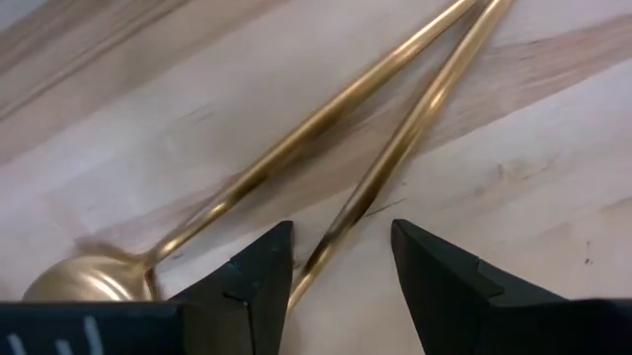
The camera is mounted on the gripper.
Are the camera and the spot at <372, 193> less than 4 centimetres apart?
no
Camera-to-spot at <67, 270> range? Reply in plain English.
Roughly 11.0 centimetres from the viewpoint.
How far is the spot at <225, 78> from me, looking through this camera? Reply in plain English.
About 9.2 centimetres from the camera.
